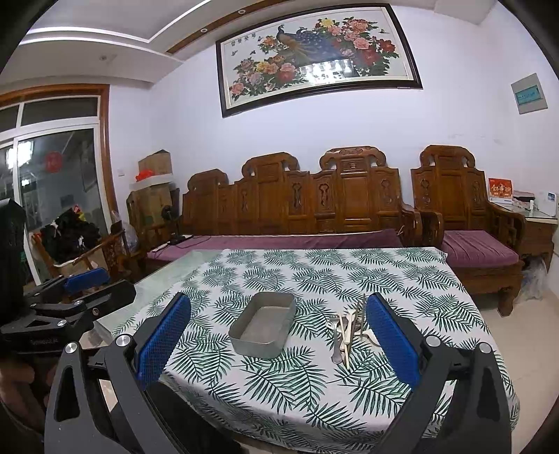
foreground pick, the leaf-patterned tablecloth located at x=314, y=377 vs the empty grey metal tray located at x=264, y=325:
The leaf-patterned tablecloth
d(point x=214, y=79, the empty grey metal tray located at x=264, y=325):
2.30 m
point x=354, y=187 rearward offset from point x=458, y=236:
0.46 m
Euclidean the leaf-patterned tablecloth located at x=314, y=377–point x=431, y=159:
1.68 m
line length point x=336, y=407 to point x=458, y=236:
1.42 m
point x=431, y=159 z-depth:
1.27 m
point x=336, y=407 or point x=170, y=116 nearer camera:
Point x=336, y=407
